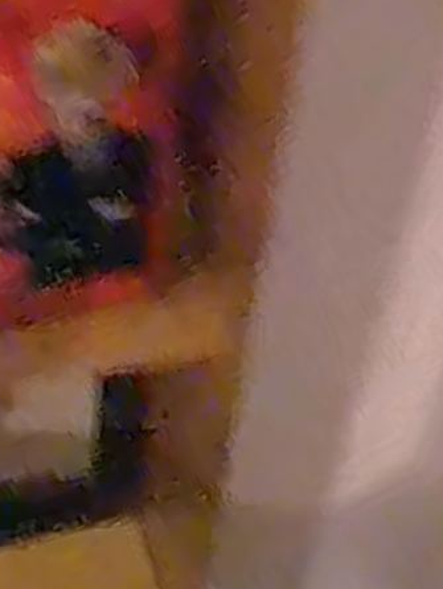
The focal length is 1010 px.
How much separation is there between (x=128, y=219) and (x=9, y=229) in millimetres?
46

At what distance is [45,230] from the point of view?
1.256 feet

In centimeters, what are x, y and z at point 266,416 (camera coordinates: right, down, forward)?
(2.0, 5.5, 45.6)

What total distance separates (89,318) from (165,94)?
0.338 feet

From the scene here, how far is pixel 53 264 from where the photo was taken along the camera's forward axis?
39.3cm

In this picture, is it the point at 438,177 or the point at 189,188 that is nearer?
the point at 438,177

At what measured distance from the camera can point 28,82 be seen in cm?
33.6

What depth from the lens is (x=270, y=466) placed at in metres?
0.466

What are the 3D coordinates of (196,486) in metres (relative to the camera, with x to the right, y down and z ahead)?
(-0.012, 0.089, 0.467)

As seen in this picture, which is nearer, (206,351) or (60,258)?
(60,258)

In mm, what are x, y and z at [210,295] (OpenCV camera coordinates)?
(-5, 0, 420)

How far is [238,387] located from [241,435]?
25 mm

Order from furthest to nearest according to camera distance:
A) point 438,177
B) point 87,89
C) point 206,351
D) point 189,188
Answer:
1. point 206,351
2. point 189,188
3. point 87,89
4. point 438,177

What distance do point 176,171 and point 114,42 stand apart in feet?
0.211

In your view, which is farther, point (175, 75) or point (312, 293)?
point (312, 293)

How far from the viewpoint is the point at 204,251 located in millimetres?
408

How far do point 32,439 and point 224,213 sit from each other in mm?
132

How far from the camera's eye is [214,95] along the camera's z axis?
36.8 cm

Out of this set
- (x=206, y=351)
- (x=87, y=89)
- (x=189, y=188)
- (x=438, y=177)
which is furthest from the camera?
(x=206, y=351)

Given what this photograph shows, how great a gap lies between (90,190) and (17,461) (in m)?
0.136

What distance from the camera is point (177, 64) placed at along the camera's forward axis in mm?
354

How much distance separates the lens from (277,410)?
456 millimetres

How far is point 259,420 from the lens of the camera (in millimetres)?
457
